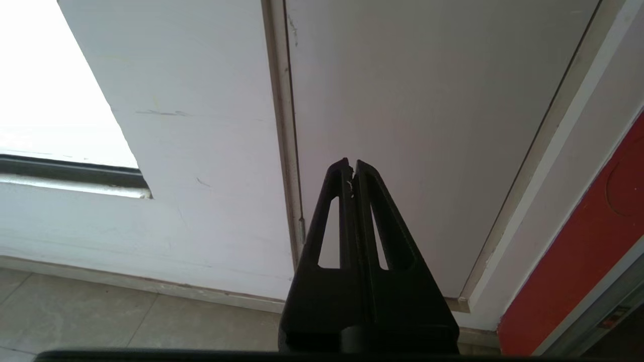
From the lens, the point at x=122, y=337 is about 1.138 m away.
From the lens, the point at x=560, y=63 is about 0.569 m away.
From the lens, the point at x=566, y=44 is about 0.550 m away.
